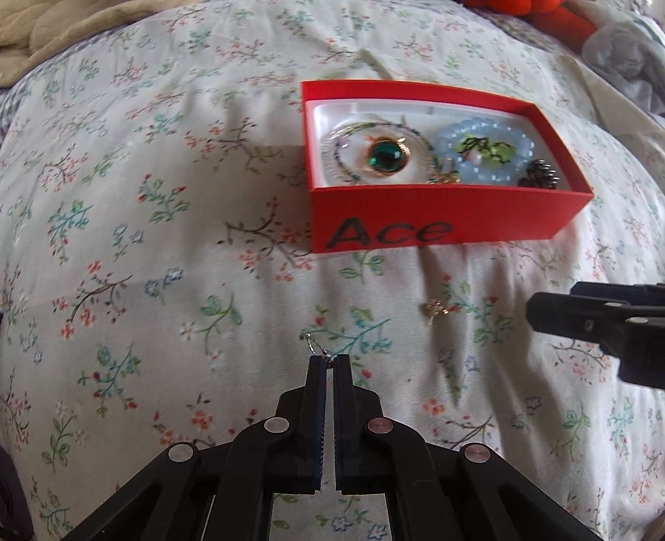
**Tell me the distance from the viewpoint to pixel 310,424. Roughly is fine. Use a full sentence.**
Seen from the camera, pixel 310,424 lies at a depth of 79 mm.

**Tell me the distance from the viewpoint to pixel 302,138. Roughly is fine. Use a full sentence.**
Seen from the camera, pixel 302,138 lies at a depth of 211 mm.

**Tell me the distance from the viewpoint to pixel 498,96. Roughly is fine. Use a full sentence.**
Seen from the camera, pixel 498,96 lies at a depth of 169 mm.

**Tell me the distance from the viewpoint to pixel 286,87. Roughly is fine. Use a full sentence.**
Seen from the camera, pixel 286,87 lies at a depth of 241 mm.

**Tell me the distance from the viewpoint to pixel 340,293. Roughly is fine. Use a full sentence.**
Seen from the camera, pixel 340,293 lies at a depth of 165 mm.

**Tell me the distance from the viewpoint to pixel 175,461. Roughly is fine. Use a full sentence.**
Seen from the camera, pixel 175,461 lies at a depth of 60 mm.

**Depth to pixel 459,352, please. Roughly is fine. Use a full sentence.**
The distance between the lens and pixel 459,352 is 157 mm.

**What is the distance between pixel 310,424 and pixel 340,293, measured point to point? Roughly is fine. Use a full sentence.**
Measured point to point, pixel 310,424 and pixel 340,293 are 93 mm apart.

